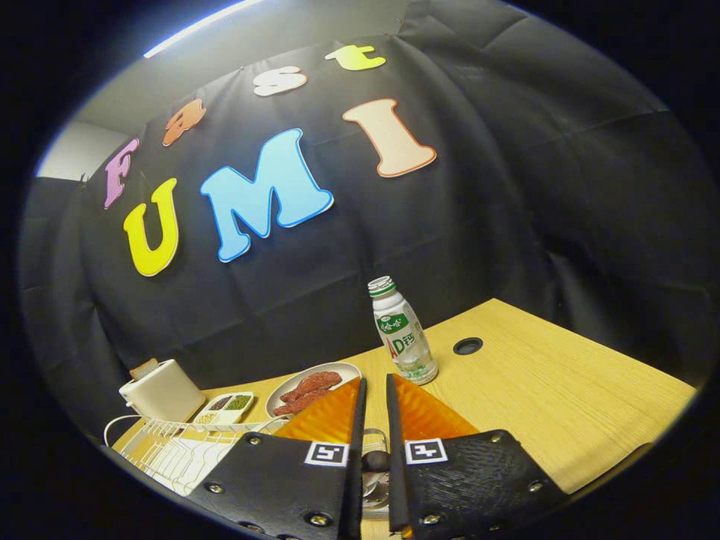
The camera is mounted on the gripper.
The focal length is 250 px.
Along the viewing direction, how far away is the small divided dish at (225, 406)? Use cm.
The depth is 43.0 centimetres.
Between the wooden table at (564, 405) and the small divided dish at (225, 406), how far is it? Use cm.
roughly 64.4 centimetres
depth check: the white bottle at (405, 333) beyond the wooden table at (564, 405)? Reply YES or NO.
YES
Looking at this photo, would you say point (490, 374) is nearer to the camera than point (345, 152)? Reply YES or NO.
YES
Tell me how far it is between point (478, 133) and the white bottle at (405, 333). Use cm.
My estimate is 63.1 centimetres.
